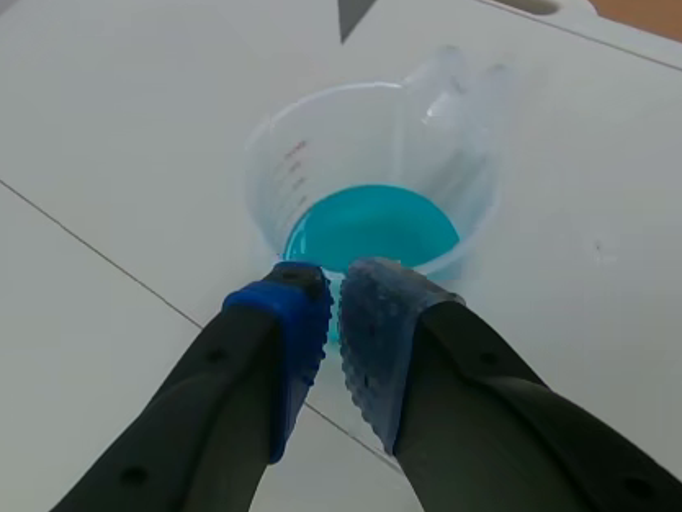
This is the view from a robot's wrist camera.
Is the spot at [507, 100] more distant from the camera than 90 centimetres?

No

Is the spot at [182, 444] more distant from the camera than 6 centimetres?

Yes

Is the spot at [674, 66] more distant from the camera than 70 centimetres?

No

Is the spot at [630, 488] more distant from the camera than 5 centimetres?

Yes

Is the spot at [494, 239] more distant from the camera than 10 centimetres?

Yes

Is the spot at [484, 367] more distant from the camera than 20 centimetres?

No

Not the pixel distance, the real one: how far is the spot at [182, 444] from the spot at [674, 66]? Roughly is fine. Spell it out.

Thirty-seven centimetres

